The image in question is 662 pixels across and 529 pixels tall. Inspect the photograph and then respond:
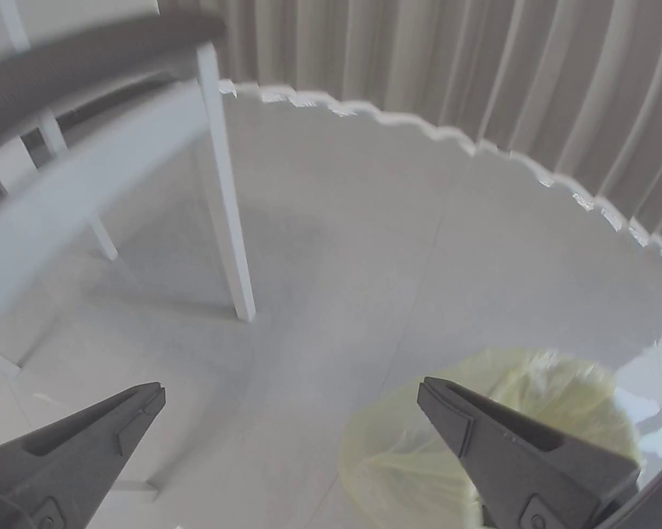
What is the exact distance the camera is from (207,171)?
0.837 feet

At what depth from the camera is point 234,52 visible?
118.5cm

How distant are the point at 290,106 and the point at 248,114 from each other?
220 millimetres

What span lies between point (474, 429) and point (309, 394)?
391 mm

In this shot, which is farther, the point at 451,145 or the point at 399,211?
the point at 451,145

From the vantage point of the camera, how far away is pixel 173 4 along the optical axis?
3.439 ft

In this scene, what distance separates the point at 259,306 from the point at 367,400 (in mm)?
254

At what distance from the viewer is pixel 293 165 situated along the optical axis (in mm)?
840

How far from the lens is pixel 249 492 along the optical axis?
31.4cm

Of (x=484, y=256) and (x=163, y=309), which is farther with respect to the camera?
(x=484, y=256)

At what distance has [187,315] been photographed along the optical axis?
47.3 cm

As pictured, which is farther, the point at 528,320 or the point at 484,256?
the point at 484,256

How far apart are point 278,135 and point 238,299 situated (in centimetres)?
76.6

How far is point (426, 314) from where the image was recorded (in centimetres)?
54.6

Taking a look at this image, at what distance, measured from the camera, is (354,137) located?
101.3 cm

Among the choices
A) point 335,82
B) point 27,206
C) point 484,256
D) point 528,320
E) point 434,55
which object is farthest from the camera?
point 335,82

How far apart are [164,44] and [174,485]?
501 millimetres

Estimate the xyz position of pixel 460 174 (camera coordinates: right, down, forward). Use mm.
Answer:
(462, -307, 924)

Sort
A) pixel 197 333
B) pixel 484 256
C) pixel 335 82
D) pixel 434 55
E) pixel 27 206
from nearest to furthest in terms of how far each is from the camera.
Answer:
1. pixel 27 206
2. pixel 197 333
3. pixel 484 256
4. pixel 434 55
5. pixel 335 82

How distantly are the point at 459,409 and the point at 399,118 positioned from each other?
1.330 meters

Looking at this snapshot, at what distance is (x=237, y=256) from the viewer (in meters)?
0.355

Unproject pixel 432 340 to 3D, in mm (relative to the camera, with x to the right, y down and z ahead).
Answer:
(192, 142, 510)

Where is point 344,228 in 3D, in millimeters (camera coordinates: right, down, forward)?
(33, -87, 674)
